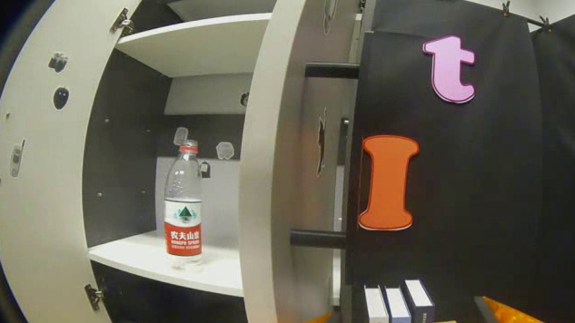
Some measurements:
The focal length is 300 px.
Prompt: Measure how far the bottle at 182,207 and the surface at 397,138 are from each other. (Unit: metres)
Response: They're about 0.570 metres apart.

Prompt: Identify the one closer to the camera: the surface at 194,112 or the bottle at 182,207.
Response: The bottle at 182,207 is the nearer one.

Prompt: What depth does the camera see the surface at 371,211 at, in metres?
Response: About 0.716 metres.

